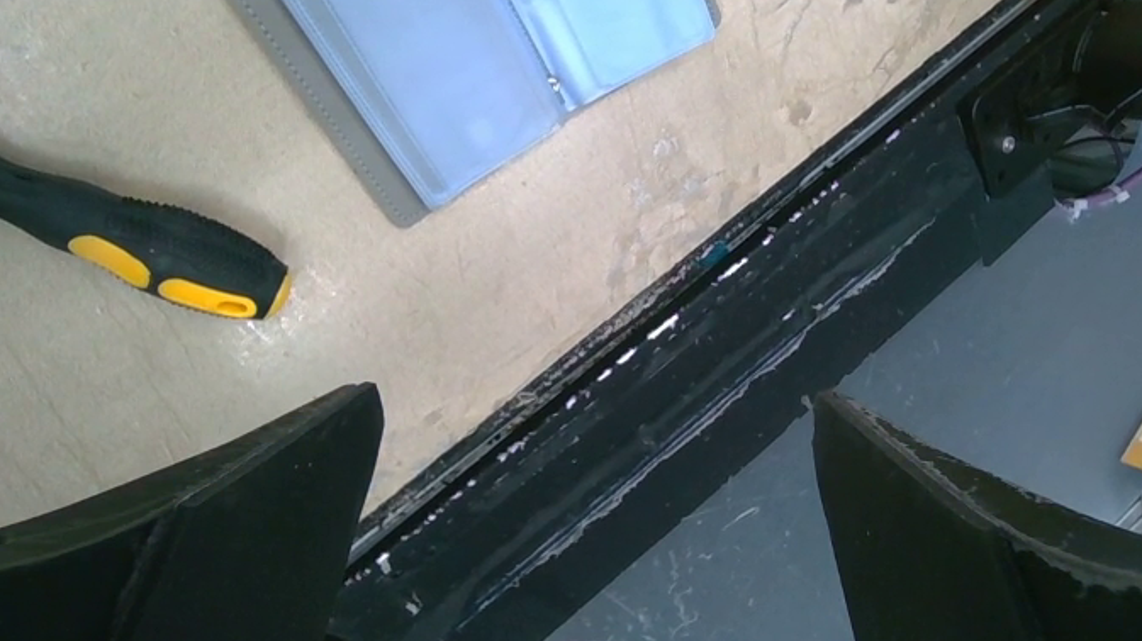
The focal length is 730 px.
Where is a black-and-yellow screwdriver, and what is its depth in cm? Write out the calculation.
Location: (168, 250)
Endpoints: (81, 257), (106, 190)
Size in the image = sqrt((106 - 81)^2 + (257 - 190)^2) = 72 px
True size: about 2.2 cm
Depth = focal length * true size / size in the image = 730 * 2.2 / 72 = 22.3 cm
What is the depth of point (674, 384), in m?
0.373
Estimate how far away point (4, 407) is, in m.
0.243
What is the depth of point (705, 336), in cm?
37.1
